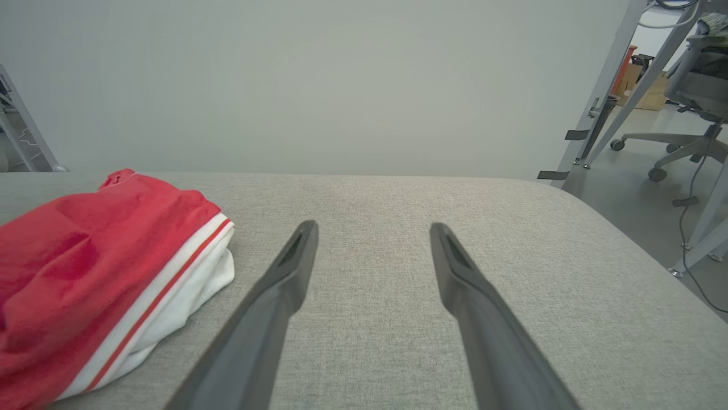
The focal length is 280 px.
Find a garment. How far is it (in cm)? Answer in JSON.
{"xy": [86, 274], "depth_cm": 14.1}
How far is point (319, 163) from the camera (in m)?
0.565
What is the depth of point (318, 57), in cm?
45.8
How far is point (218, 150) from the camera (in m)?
0.563
